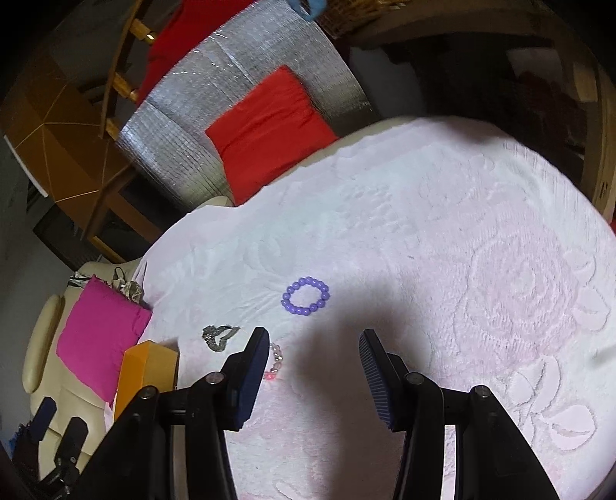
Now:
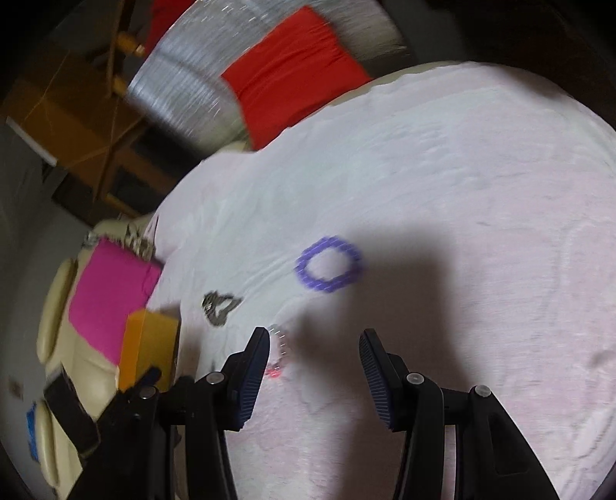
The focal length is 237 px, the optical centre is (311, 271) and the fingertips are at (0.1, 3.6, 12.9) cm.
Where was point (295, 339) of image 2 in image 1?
[285, 352]
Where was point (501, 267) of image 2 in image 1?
[425, 285]
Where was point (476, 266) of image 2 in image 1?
[407, 287]
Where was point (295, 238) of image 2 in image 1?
[280, 279]
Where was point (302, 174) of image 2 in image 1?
[281, 229]
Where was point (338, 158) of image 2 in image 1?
[310, 216]
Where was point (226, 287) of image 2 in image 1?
[224, 321]
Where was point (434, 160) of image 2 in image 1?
[381, 214]
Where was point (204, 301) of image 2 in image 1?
[204, 333]
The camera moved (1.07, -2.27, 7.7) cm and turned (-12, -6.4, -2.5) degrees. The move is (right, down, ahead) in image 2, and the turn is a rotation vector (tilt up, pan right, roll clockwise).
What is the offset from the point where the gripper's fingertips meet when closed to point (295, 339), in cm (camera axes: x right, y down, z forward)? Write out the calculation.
Same point in image 1: (285, 352)
Lens distortion: small
Corrected for the turn = (285, 352) rotated by (12, 6.4, 2.5) degrees = (310, 299)
Disparity in y = 299 - 339 = -40 px
Pixels from centre = 299 - 271 = 28 px
Depth = (focal length × move down - pixels from centre × move ahead) / disparity = (237 × (-2.27) - 28 × 7.7) / (-40) = (-537.99 - 215.6) / (-40) = -753.59 / (-40) = 18.8 cm
Right of the camera ≈ -1.4 cm
Down from the camera ≈ 5.6 cm
From the fingertips = (right, down, depth) - fingertips = (-1.4, 5.6, 18.8) - (0.1, 3.6, 12.9) = (-1.5, 2.0, 5.9) cm
Between the fingers? no
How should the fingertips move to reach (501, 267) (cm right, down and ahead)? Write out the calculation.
Same point in image 1: (425, 285)
Lens distortion: too large to triangulate
Depth by eye ≈ 11.5 cm
Right of the camera ≈ 12.1 cm
Down from the camera ≈ -0.3 cm
From the fingertips = (right, down, depth) - fingertips = (12.1, -0.3, 11.5) - (0.1, 3.6, 12.9) = (12.0, -3.9, -1.4) cm
Between the fingers? no
